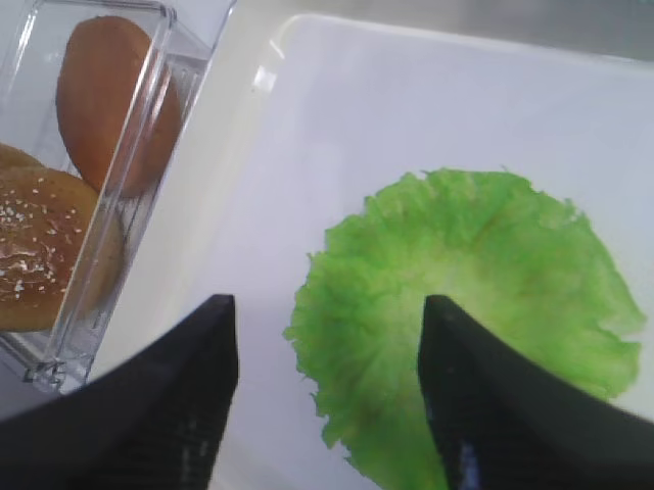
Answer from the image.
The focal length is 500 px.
Depth estimate for the lettuce near 484,240, please. Roughly is fine.
It's roughly 17 cm from the lens.
Where do I need to move, side to side and up and down, to be pointing at the lettuce near 484,240? Roughly is fine.
Roughly 5 cm to the right and 0 cm up.
